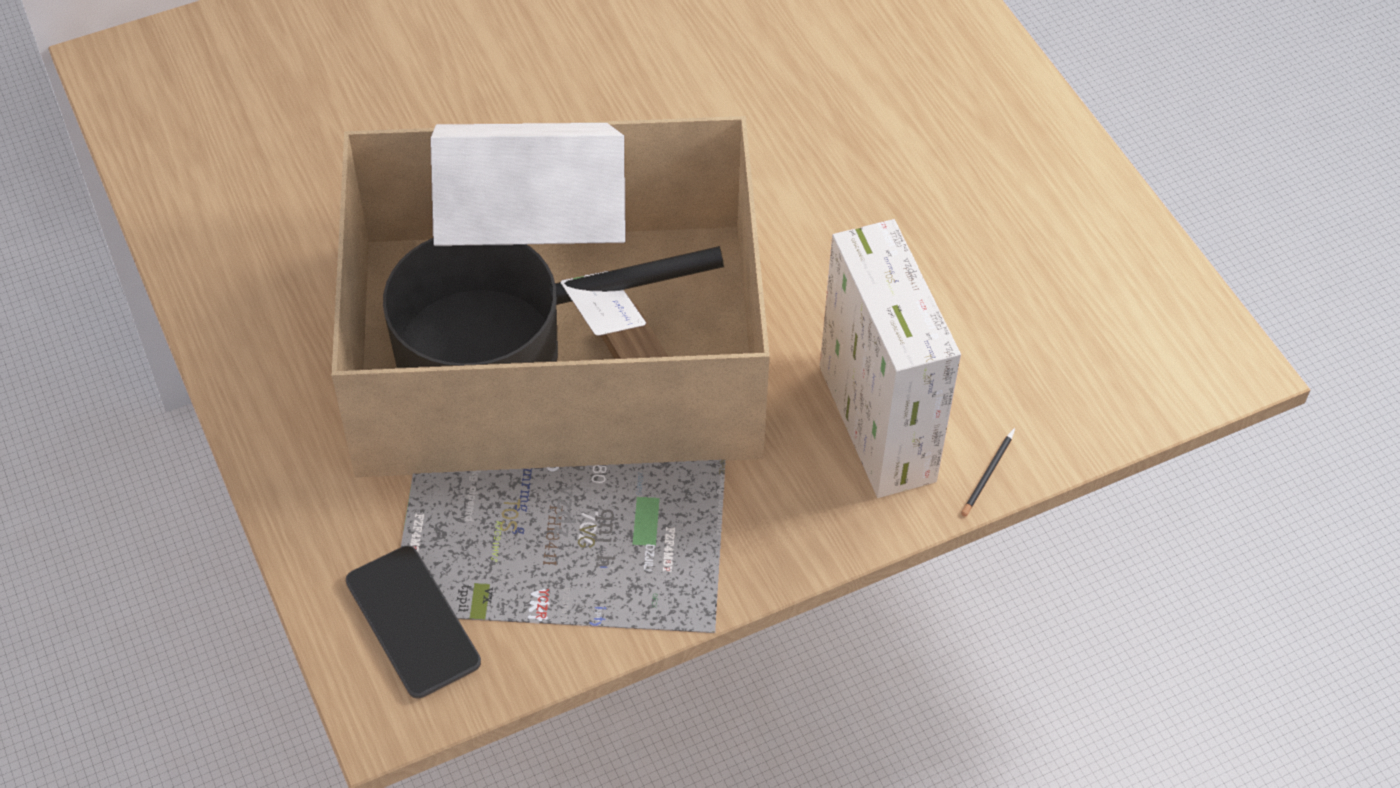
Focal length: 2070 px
i need the depth for the pen near 987,474 -> 2.02 m
Say which is nearer to the lens: the pot near 497,301 or the box near 887,357. -> the box
In this photo, does the card near 605,309 lie less than 0.9 m from the point the shot was taken from? Yes or no? -> no
quick check: the surface at 1165,98 or the surface at 1081,339 closer to cam? -> the surface at 1081,339
depth from camera for the surface at 127,134 -> 2.28 m
The surface at 934,17 or the surface at 966,514: which one is nearer the camera? -> the surface at 966,514
Please tell me the depth of the surface at 20,783 as seen from the camera. -> 2.61 m
i need the depth for the surface at 418,171 -> 2.11 m
